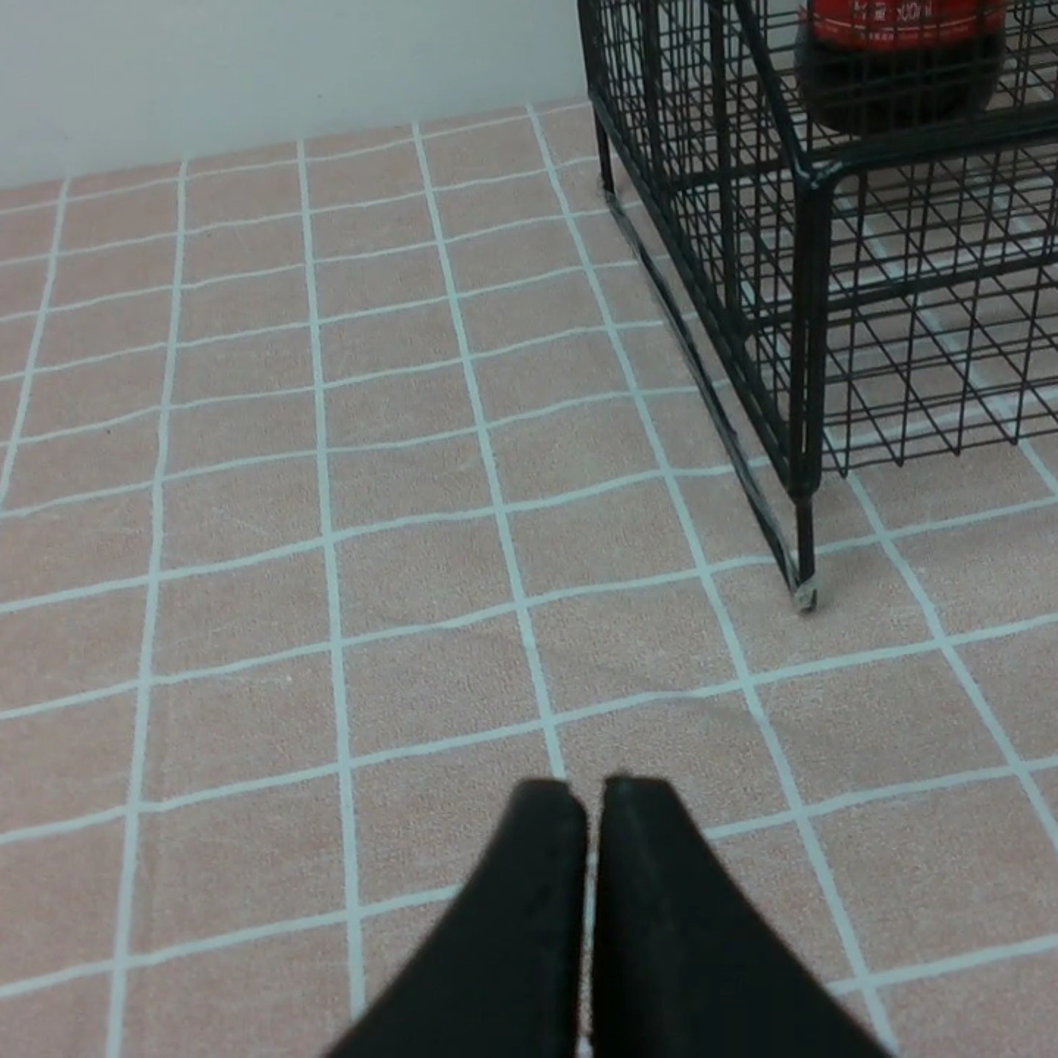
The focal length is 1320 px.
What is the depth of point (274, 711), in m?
0.324
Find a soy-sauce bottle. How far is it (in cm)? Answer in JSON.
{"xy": [901, 56], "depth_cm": 41.5}
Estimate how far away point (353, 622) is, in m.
0.346
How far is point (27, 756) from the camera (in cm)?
32.2
